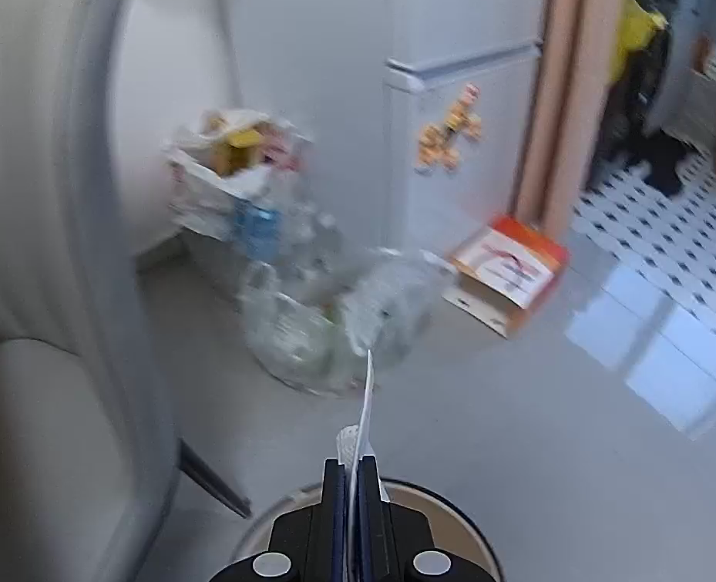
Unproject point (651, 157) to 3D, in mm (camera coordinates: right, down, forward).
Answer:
(1276, -624, 1739)

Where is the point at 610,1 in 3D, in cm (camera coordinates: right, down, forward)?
(50.6, -60.6, 73.4)

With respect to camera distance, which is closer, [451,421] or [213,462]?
[213,462]

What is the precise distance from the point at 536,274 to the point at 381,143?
0.485m

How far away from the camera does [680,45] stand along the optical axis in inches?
58.34

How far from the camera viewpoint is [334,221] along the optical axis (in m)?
1.032

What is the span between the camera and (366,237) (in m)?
0.990

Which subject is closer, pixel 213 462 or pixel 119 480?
pixel 119 480

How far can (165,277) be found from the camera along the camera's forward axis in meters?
1.203

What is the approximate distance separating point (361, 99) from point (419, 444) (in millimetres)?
646

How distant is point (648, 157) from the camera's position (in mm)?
1735

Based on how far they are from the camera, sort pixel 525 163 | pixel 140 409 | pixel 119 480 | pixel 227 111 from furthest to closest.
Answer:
1. pixel 525 163
2. pixel 227 111
3. pixel 119 480
4. pixel 140 409

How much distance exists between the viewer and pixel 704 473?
792 millimetres

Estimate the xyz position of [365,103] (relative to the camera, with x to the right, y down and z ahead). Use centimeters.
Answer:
(1.5, -33.1, 79.2)

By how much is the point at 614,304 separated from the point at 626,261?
21.2 cm

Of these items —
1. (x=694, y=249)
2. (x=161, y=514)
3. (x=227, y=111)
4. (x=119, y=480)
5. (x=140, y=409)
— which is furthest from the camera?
(x=694, y=249)

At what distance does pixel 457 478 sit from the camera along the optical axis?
2.696 ft

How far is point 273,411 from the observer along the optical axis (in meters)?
0.920

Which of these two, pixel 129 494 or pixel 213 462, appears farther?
pixel 213 462

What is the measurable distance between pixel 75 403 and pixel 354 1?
0.699 m

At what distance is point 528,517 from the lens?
2.500 feet

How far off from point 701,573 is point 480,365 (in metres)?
0.683

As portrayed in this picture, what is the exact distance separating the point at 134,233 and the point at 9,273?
729 millimetres
